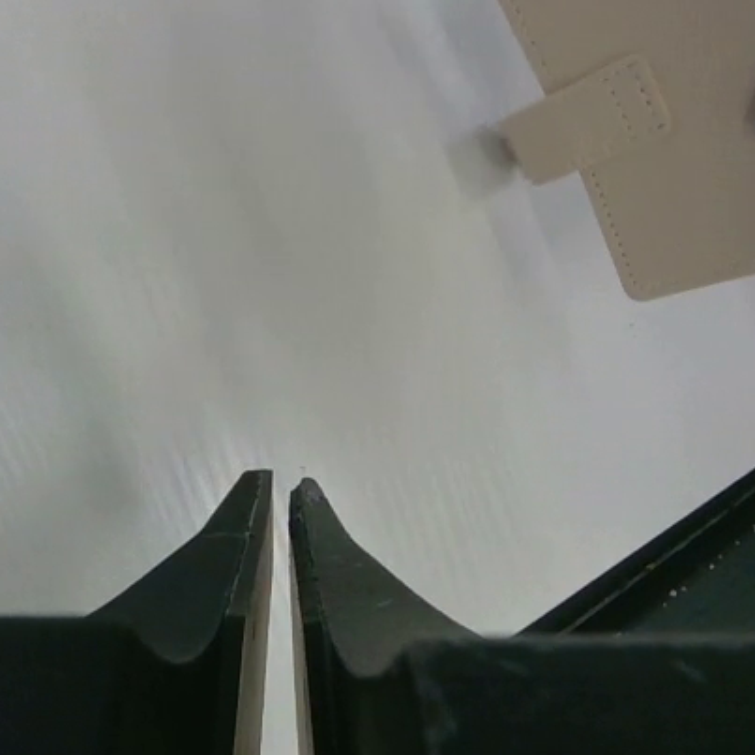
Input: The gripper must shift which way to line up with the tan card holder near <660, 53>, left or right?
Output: right
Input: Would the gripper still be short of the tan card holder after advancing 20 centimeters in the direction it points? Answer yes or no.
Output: no
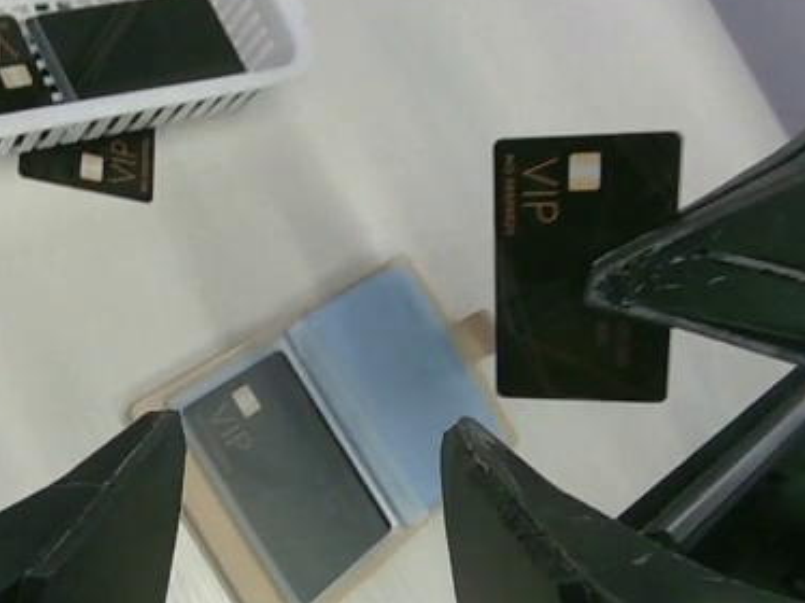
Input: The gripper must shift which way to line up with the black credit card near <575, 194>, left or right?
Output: right
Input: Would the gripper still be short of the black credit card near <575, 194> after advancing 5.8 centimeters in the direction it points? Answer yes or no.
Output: yes
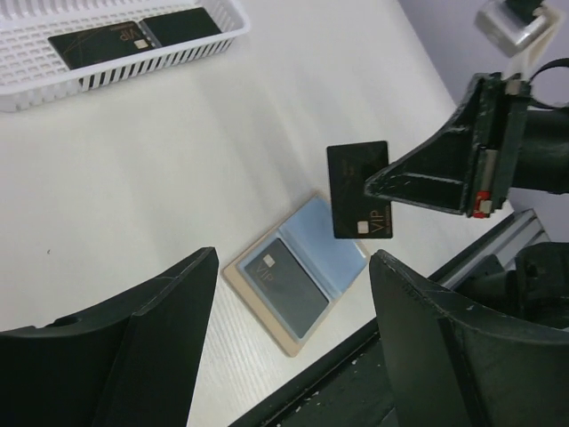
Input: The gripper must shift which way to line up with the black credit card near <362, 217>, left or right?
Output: right
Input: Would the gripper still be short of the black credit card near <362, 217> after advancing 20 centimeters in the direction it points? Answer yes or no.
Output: no
